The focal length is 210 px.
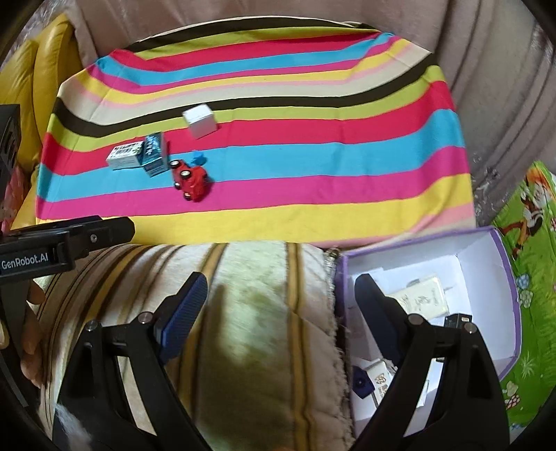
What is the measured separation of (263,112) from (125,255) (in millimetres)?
301

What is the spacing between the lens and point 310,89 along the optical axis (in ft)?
1.275

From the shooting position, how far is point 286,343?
0.112 metres

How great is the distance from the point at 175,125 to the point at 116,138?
146mm

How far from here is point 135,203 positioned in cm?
23.8

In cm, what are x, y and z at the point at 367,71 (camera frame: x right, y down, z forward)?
(19.6, -32.8, 37.6)

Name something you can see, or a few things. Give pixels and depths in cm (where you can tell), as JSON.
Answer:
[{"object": "cream striped cushion", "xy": [250, 312], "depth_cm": 12.3}, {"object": "yellow cushion", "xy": [31, 76]}, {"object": "teal box", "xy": [152, 153], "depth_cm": 24.7}, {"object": "purple-rimmed white box", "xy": [500, 264]}, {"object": "cube", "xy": [200, 121], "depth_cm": 27.8}, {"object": "car", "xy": [190, 179], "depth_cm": 21.6}]

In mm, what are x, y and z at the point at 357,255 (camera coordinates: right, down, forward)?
(78, 40, 207)

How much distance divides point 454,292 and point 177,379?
0.421 m

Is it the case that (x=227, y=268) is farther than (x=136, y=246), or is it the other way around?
(x=136, y=246)

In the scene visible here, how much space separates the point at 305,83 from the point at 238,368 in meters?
0.492

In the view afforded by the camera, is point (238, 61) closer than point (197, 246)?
No

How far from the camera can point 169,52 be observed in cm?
44.1

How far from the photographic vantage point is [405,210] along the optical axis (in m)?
0.233

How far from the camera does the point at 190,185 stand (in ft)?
0.715

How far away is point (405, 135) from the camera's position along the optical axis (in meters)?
0.277

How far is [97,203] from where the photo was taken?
0.779 feet
